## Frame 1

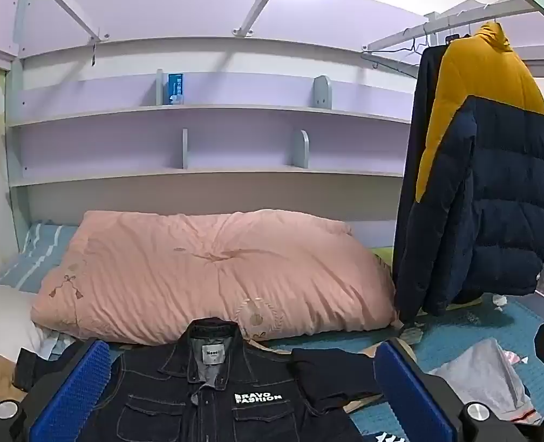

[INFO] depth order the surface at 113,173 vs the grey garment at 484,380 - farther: The surface at 113,173.
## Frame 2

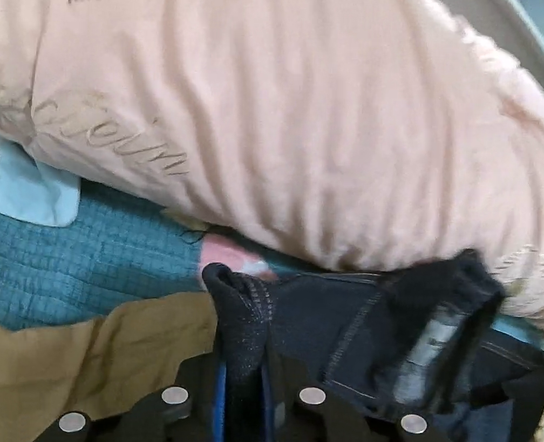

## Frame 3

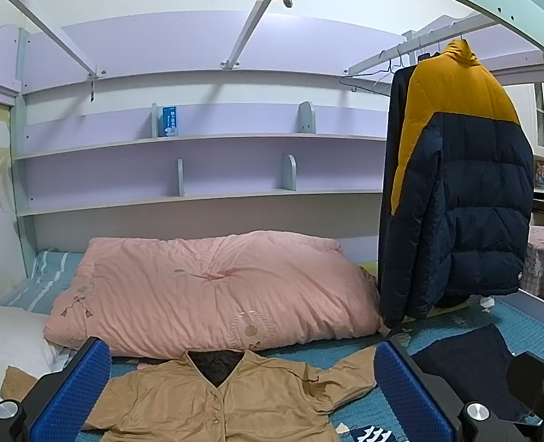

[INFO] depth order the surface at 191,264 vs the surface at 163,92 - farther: The surface at 163,92.
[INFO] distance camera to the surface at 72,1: 1071 mm.
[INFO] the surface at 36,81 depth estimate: 1107 mm.
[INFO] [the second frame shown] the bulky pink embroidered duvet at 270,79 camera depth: 151 mm.
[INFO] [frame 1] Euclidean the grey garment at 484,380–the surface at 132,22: 1619 mm.
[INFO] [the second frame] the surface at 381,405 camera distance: 222 mm.
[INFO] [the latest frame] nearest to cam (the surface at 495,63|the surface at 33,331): The surface at 33,331.
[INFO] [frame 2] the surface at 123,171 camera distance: 165 mm.
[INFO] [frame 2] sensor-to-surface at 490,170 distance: 230 mm.
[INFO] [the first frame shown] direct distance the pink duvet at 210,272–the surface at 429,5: 1743 mm.
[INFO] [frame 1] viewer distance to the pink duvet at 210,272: 820 mm.
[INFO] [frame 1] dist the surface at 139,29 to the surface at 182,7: 195 mm.
